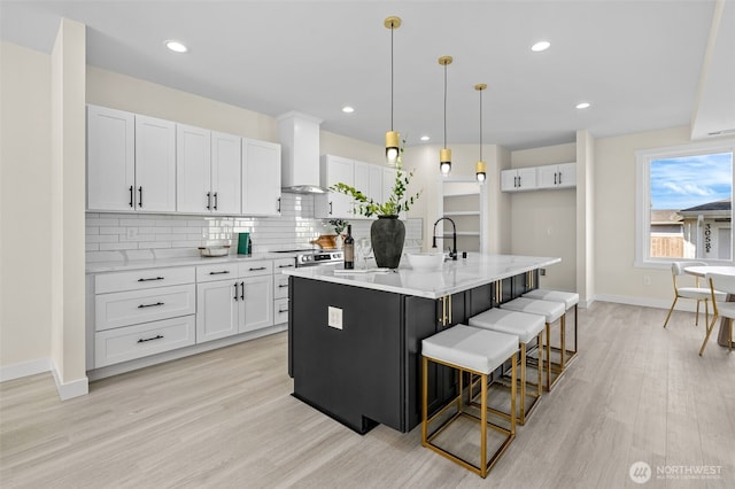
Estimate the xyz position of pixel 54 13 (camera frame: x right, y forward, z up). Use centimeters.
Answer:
(-220, 251, 163)

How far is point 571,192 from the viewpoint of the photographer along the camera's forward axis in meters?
6.20

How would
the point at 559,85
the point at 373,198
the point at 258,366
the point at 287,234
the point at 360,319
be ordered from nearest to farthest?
the point at 360,319
the point at 258,366
the point at 559,85
the point at 287,234
the point at 373,198

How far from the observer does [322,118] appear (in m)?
4.83

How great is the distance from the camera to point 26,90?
9.76ft

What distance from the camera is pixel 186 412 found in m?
2.38

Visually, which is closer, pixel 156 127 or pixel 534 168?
pixel 156 127

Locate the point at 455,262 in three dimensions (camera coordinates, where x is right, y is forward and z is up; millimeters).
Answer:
(788, 3209, -160)

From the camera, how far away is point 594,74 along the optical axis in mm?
3479

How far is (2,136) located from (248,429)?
3.06m

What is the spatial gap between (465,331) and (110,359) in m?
2.81

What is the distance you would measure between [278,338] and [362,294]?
2267mm

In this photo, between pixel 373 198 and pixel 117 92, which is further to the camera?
pixel 373 198

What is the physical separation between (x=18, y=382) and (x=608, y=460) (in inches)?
163

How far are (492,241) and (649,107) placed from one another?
2.85 meters

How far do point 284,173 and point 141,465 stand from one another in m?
3.56

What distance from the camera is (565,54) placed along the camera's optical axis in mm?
3080

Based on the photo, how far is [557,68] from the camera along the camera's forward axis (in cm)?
334

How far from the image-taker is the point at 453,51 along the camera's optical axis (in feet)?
9.91

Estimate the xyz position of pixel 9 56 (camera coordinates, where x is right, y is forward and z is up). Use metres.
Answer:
(-2.90, 2.90, 1.52)

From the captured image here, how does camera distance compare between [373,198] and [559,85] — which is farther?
[373,198]

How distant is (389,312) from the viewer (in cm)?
197

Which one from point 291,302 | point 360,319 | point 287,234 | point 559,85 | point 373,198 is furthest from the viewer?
point 373,198
